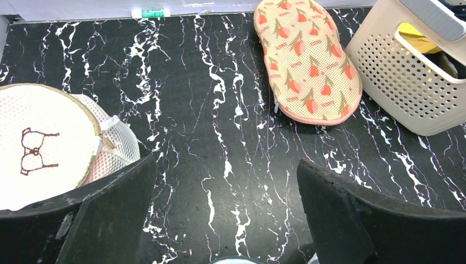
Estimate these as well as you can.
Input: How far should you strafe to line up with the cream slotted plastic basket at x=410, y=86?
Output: Right 30.0 centimeters
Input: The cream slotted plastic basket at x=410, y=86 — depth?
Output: 38.7 centimeters
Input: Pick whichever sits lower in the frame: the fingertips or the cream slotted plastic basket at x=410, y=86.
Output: The fingertips
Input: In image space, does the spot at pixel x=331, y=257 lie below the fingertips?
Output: Yes
